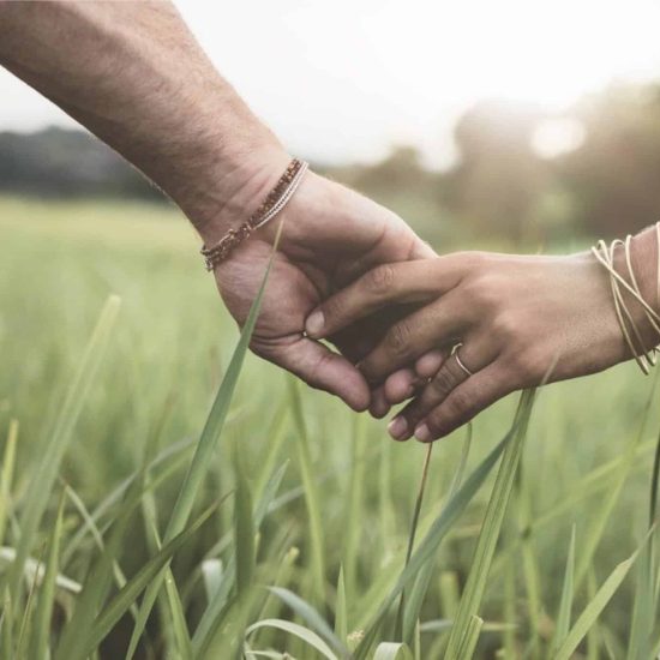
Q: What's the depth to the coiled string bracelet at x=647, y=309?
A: Close to 78 centimetres.
